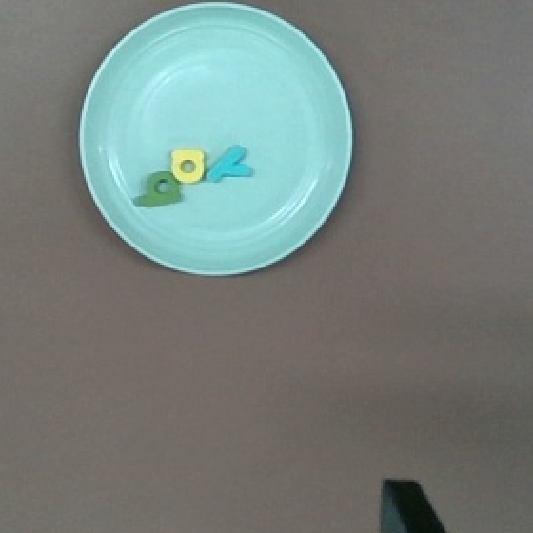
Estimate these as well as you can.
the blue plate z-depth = 21.6 inches
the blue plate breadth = 7.7 inches
